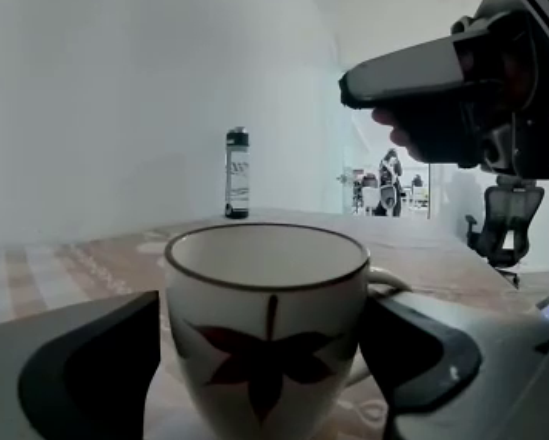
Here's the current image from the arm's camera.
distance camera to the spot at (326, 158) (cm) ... 160.7
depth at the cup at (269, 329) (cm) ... 7.4
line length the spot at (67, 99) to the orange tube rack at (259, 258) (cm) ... not in this picture
